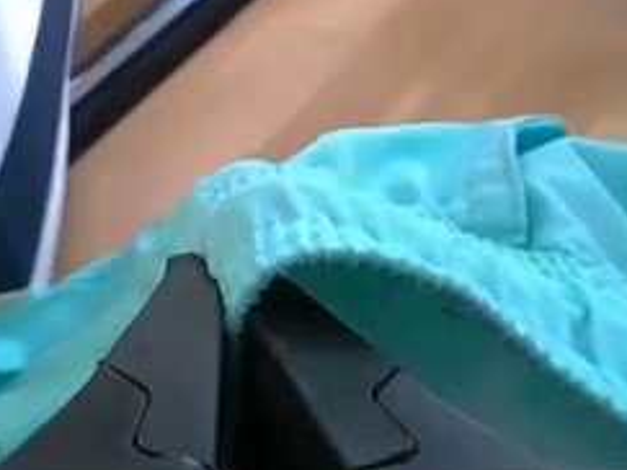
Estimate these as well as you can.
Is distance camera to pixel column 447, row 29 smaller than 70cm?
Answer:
yes
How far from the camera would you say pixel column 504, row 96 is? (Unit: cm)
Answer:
45.9cm
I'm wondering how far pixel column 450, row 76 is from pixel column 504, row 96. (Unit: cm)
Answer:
3.4cm
